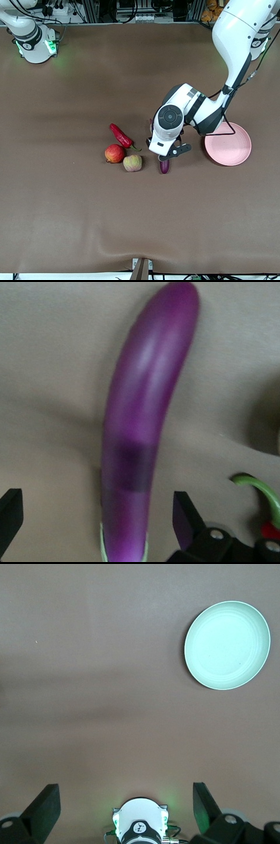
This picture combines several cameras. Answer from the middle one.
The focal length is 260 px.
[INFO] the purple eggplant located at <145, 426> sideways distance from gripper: right: 1 in
